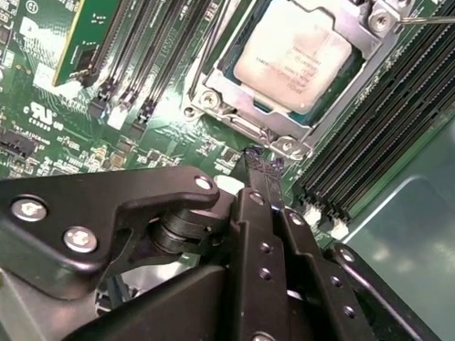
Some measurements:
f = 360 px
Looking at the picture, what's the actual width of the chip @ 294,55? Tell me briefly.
Around 0.043 metres, I'd say.
